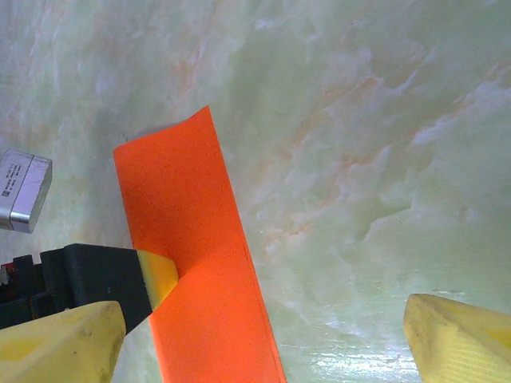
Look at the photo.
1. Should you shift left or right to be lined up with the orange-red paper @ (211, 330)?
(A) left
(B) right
A
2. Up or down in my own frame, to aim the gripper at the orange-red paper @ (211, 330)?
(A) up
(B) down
B
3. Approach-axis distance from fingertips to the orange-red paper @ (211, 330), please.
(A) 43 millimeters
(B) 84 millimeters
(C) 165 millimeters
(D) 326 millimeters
B
